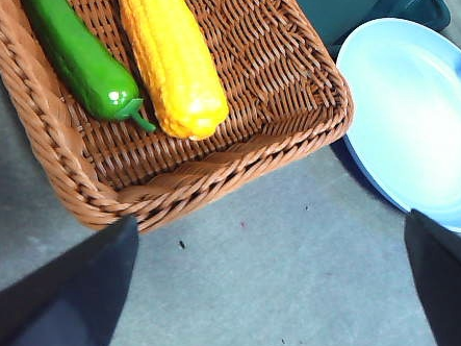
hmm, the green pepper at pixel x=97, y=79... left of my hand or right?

left

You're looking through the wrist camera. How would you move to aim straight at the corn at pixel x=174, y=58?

61 mm to the left / 0 mm up

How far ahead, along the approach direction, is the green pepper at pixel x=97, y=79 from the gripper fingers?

~159 mm

